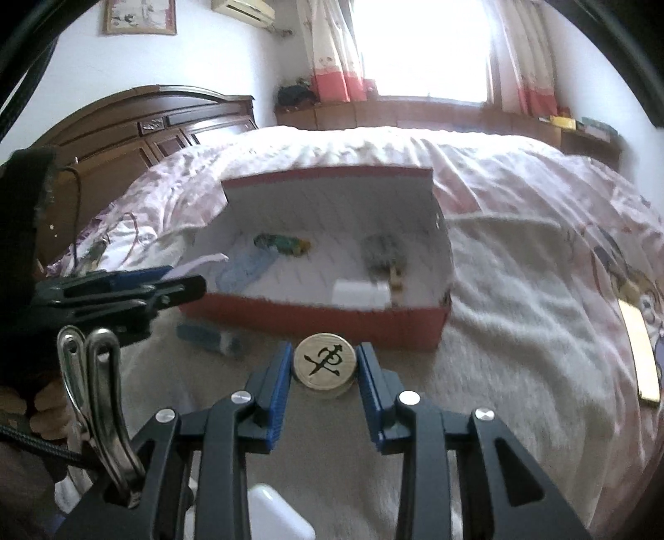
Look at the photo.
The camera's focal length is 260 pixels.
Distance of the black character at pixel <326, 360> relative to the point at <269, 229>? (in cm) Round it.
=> 28
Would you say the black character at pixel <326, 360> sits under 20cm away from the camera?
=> Yep.
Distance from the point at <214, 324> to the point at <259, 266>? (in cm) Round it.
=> 9
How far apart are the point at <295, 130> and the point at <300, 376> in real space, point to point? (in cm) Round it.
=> 157
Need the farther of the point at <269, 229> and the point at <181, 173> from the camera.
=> point at <181, 173>
